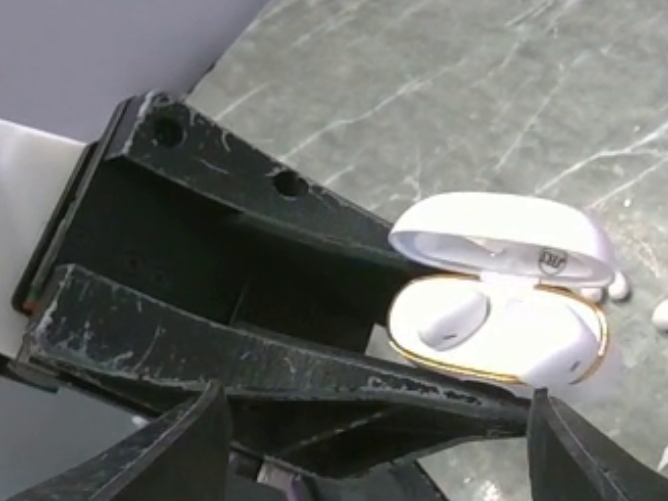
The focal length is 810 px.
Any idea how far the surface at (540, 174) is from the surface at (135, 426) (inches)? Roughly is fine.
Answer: Roughly 14 inches.
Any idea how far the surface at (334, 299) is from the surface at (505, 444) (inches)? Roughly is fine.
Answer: Roughly 11 inches.
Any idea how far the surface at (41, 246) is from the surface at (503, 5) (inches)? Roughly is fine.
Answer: Roughly 18 inches.
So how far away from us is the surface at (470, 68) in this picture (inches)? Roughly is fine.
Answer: Roughly 23 inches.
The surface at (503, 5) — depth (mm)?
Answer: Roughly 586 millimetres.
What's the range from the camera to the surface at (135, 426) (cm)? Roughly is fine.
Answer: Roughly 63 centimetres.
